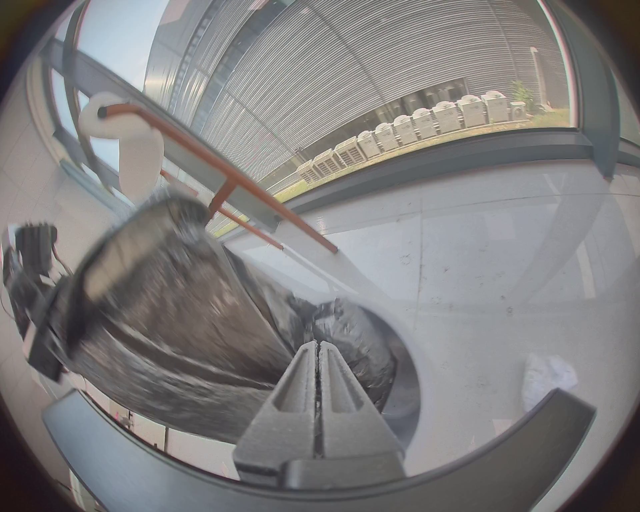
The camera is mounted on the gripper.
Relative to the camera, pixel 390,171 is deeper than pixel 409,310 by 17.6cm.
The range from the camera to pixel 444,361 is 25.8cm.
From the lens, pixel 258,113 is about 52.2cm away.
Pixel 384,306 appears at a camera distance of 40.0cm.
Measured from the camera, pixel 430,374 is 26.2cm away.
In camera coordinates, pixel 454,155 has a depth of 38.4cm.
